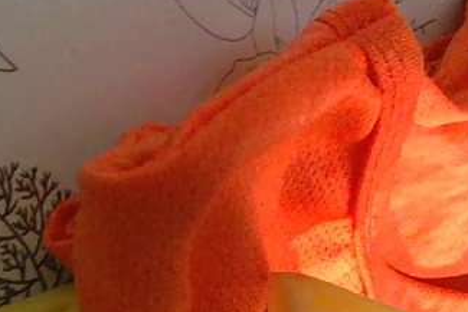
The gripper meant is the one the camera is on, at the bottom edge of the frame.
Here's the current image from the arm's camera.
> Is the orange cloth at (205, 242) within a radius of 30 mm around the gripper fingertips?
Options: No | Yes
Yes
